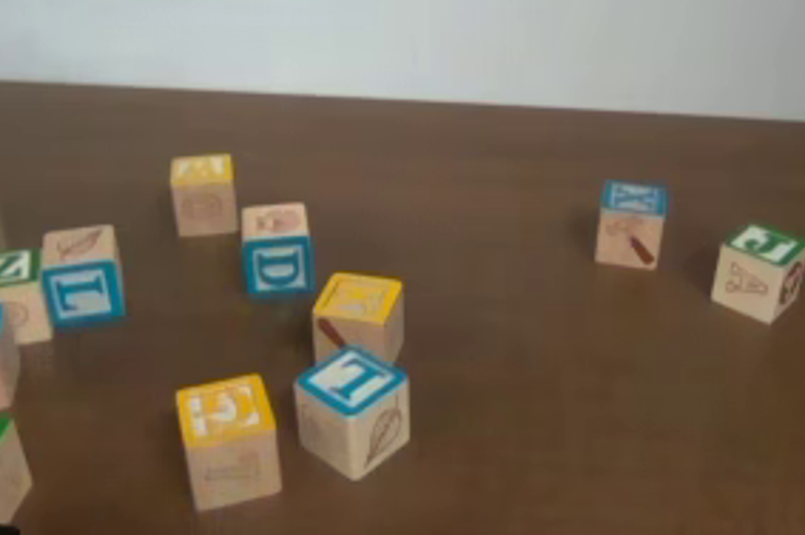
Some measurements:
depth to the wooden block seen at <354, 416> (centimeters) = 32.1
breadth of the wooden block seen at <354, 416> (centimeters) = 4.6
